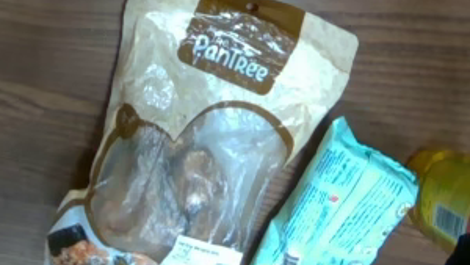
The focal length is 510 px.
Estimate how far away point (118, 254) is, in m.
0.33
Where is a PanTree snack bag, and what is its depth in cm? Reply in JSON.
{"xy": [234, 63], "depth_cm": 33.1}
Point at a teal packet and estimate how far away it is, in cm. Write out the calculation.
Location: (351, 199)
Opposite edges: (292, 196), (379, 250)
Apparent span = √((379 − 292)² + (250 − 196)²) = 102 px
Actual span ≈ 7.1 cm
Distance = focal length × actual span / apparent span = 510 × 7.1 / 102 = 35.5 cm
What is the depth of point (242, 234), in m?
0.34
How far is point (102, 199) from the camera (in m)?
0.32
